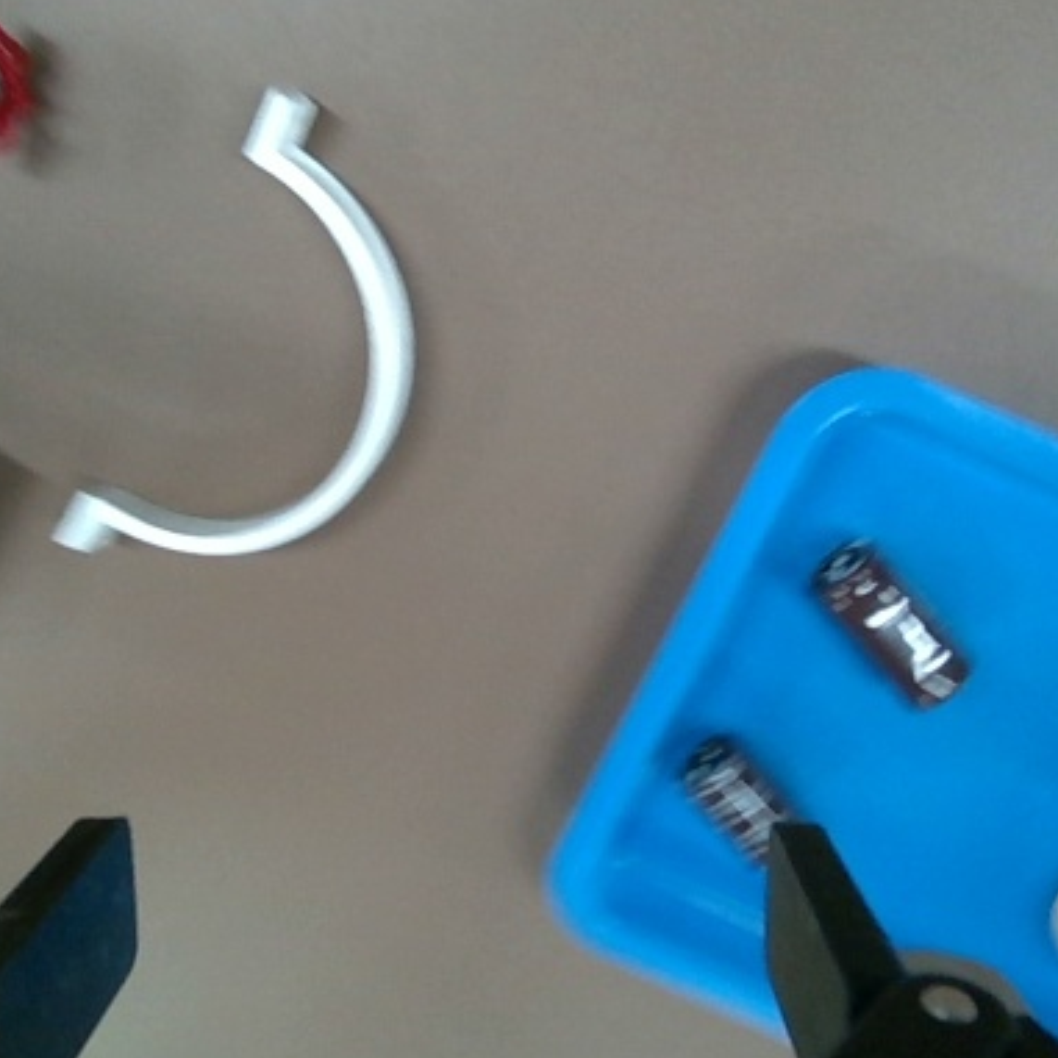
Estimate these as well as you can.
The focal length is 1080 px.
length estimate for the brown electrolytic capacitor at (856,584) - 0.065 meters.
